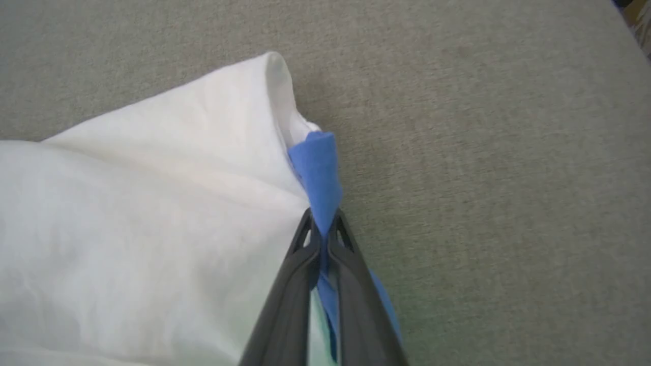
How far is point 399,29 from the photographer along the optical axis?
0.513 feet

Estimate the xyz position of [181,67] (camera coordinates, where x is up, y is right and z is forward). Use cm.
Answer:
(7.5, -9.3, 16.2)

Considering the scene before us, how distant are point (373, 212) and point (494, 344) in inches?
3.25

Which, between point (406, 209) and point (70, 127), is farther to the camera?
point (70, 127)

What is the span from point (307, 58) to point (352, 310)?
14.4 cm

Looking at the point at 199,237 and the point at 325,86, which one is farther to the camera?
the point at 325,86

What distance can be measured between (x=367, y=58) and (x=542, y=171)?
114mm

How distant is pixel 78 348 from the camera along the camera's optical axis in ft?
0.387

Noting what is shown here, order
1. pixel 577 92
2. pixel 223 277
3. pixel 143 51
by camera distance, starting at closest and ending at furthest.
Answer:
pixel 223 277
pixel 577 92
pixel 143 51

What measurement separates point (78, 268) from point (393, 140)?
183 mm

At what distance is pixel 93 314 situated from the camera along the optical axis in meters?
0.122

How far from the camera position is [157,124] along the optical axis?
0.134m

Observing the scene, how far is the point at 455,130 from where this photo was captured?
5.36 inches

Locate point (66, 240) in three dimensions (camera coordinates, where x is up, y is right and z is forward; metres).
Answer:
(-0.031, -0.140, 0.131)

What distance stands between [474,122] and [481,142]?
12mm

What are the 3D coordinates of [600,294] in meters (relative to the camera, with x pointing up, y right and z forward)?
(-0.054, 0.133, 0.113)

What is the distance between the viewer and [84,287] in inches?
5.02

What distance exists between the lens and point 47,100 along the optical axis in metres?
0.167

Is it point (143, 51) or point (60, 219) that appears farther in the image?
point (143, 51)

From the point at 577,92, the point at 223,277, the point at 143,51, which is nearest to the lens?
the point at 223,277

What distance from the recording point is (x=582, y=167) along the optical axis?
0.127m

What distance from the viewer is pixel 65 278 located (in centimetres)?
13.1

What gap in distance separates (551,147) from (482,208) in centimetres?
5.2
